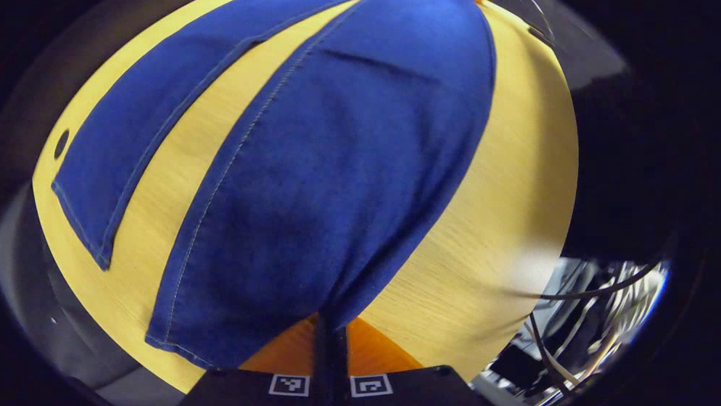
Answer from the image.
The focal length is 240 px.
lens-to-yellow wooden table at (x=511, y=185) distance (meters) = 0.171
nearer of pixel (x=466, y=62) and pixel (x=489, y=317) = pixel (x=489, y=317)
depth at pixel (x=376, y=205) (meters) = 0.147
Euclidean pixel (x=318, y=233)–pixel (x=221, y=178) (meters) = 0.079
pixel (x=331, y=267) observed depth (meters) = 0.135
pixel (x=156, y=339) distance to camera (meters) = 0.097
